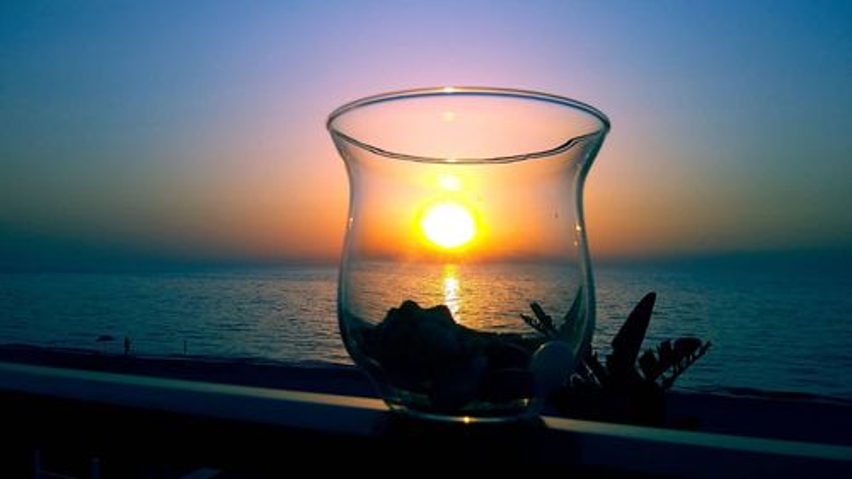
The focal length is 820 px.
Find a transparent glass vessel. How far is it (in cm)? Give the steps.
Pixel: (467, 248)
Opposite edges: (464, 87), (464, 418)
Apparent size = 418 - 87 = 331 px
Actual size ≈ 14.6 cm
Distance = focal length × actual size / apparent size = 820 × 14.6 / 331 = 36.2 cm
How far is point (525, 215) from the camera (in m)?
0.359
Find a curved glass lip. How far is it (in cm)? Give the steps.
Pixel: (469, 91)
Opposite edges: (326, 121), (609, 121)
Apparent size = 609 - 326 = 283 px
Actual size ≈ 12.9 cm
Distance = focal length × actual size / apparent size = 820 × 12.9 / 283 = 37.4 cm
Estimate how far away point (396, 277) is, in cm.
36.3
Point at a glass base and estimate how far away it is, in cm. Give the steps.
Pixel: (466, 411)
Opposite edges: (385, 403), (537, 413)
Apparent size = √((537 - 385)² + (413 - 403)²) = 152 px
Actual size ≈ 6.6 cm
Distance = focal length × actual size / apparent size = 820 × 6.6 / 152 = 35.6 cm
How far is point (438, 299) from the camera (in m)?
0.348
